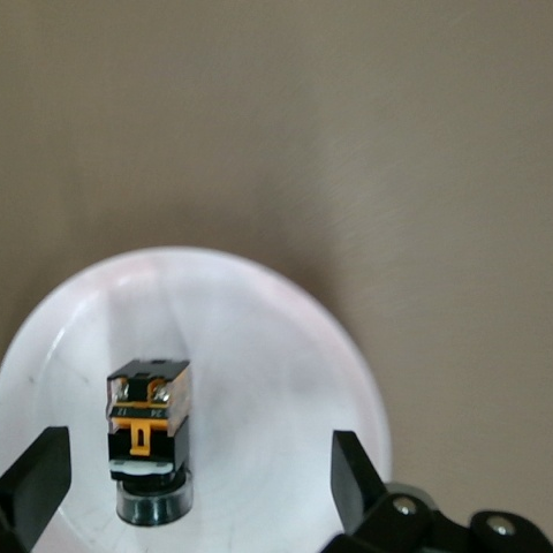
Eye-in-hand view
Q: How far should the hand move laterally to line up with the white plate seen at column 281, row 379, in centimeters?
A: 3.3 centimeters to the right.
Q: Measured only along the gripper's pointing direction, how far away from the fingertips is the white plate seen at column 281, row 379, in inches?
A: Roughly 1.6 inches.
